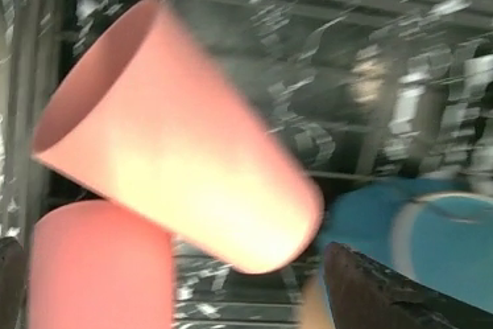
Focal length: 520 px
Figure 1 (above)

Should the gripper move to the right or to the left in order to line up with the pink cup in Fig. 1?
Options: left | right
left
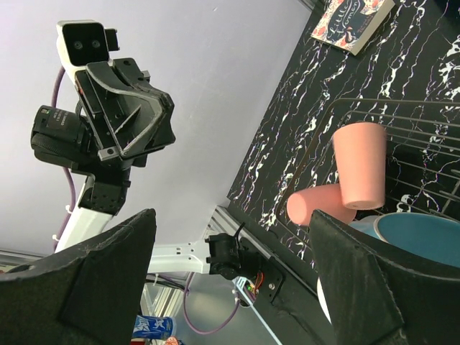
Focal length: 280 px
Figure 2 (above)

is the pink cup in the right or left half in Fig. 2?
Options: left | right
right
